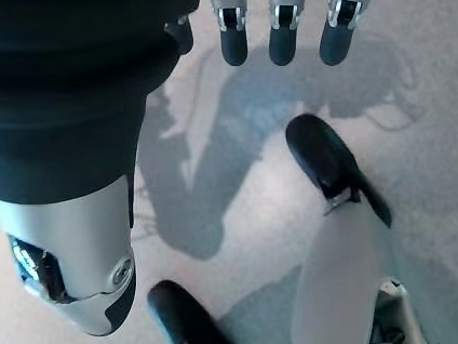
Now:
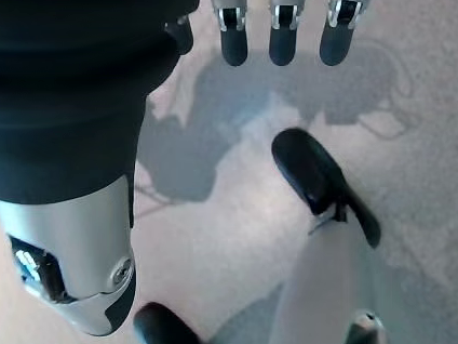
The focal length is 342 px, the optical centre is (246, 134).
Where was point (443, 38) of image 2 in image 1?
out of view
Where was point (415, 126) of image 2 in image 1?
[424, 117]
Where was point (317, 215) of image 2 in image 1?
[330, 199]
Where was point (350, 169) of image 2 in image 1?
[362, 156]
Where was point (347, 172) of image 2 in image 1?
[359, 159]
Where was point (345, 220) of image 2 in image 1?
[361, 201]
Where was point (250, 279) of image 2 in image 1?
[260, 261]
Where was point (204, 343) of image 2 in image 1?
[215, 320]
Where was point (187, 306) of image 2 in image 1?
[199, 285]
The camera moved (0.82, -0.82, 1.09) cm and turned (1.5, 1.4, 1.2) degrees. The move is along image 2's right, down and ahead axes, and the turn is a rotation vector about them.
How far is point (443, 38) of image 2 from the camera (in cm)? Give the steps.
In image 1: out of view, so can't triangulate
Estimated depth ≈ 47.2 cm
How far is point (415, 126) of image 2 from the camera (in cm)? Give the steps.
In image 1: (424, 117)
Lens distortion: small
With the camera's turn undone = (424, 117) rotated by (-1.5, -1.4, -1.2) degrees = (413, 123)
Parallax in y = 123 - 126 = -3 px, too small to triangulate
Estimated depth ≈ 48.2 cm
